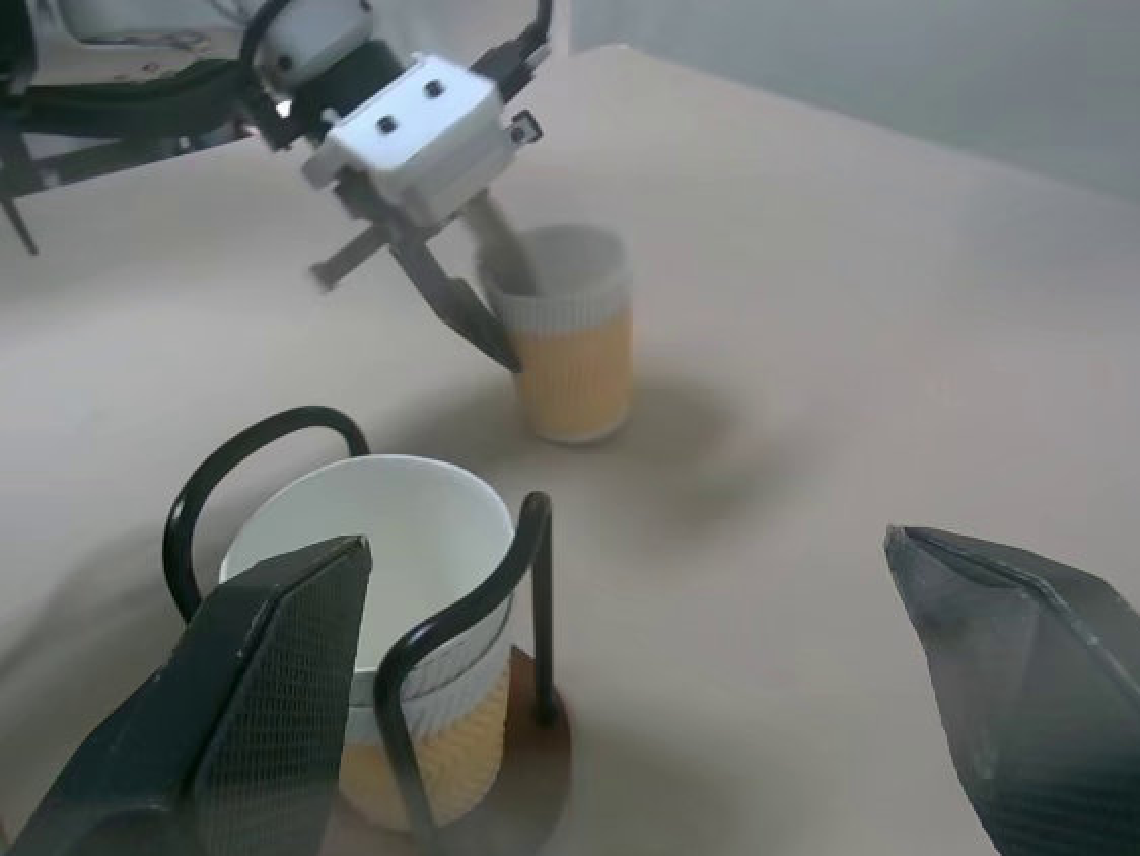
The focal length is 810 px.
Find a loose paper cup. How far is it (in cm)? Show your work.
Pixel: (573, 335)
Opposite edges: (515, 348), (632, 316)
Size in pixels = √((632 − 515)² + (348 − 316)²) = 121 px
Real size ≈ 5.5 cm
Depth = focal length × real size ÷ size in pixels = 810 × 5.5 ÷ 121 = 36.8 cm
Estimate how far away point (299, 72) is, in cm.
28.6
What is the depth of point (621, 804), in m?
0.274
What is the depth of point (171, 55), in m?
0.278
